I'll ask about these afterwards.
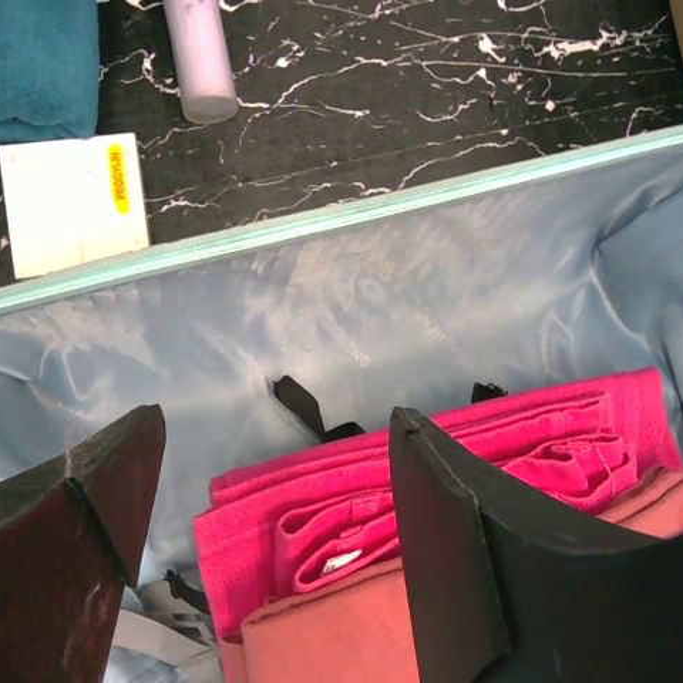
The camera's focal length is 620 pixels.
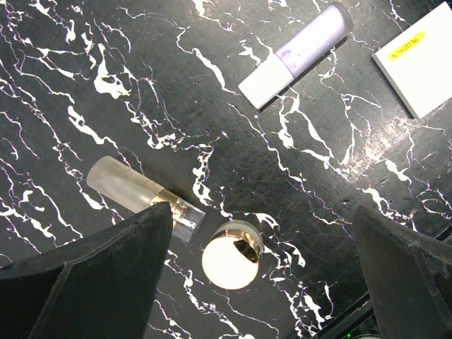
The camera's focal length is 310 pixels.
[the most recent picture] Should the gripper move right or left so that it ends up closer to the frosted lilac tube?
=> Right
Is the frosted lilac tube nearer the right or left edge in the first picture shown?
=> Left
